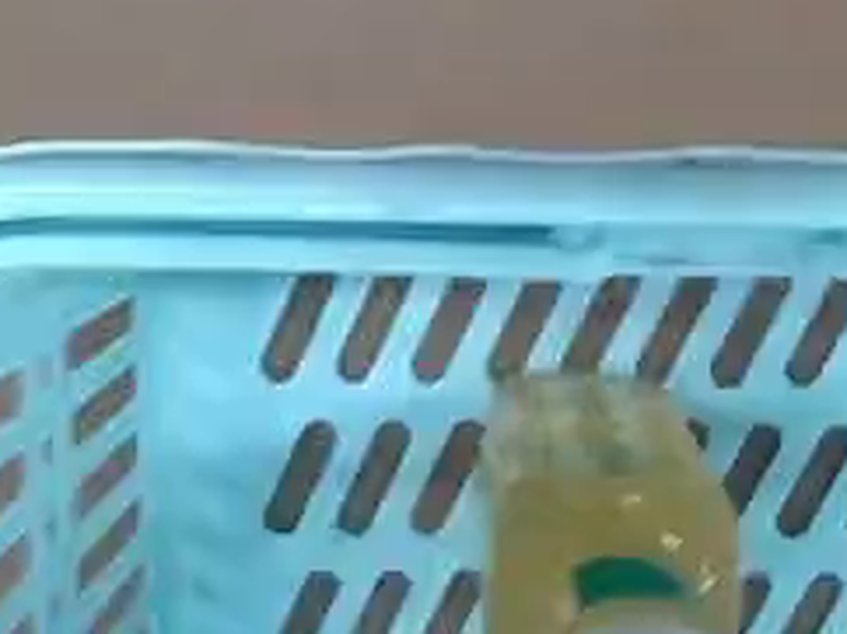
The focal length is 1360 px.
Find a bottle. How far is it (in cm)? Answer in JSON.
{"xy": [607, 628], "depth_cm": 26.5}
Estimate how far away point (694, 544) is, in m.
0.30
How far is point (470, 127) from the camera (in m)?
0.38
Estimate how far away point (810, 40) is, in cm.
37.9
